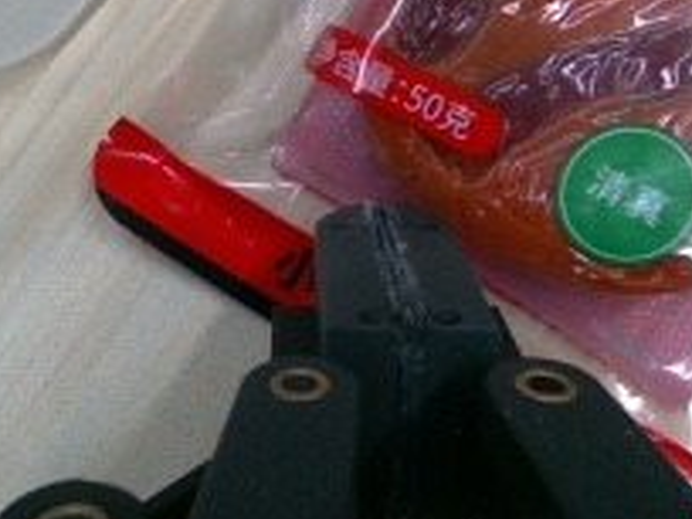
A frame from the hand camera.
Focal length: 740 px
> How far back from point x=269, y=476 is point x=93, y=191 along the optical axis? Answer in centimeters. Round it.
Looks like 6 centimetres.
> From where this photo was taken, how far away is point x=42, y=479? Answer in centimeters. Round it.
Roughly 11 centimetres from the viewpoint.
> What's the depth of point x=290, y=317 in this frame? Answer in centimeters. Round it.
9 centimetres.
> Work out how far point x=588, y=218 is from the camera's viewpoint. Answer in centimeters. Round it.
10 centimetres from the camera.
